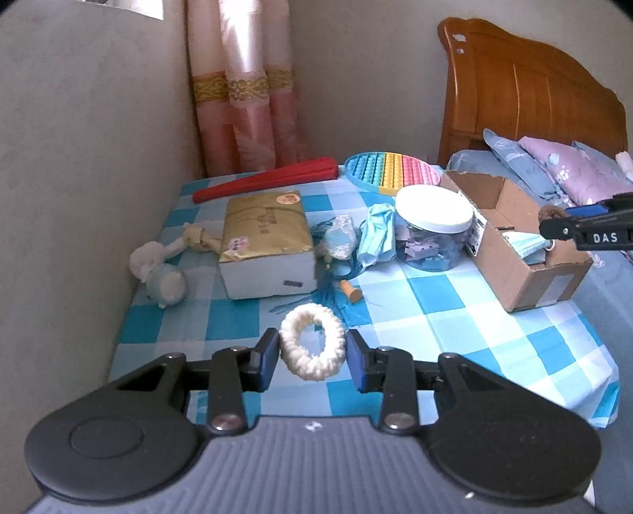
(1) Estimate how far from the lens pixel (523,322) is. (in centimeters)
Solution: 26.9 cm.
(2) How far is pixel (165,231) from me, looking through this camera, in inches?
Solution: 17.0 in.
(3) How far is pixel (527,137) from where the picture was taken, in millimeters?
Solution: 848 mm.
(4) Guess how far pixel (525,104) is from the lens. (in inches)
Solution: 37.8 in.
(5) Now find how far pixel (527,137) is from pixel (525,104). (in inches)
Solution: 12.6 in.
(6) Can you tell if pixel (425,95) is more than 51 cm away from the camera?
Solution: Yes.
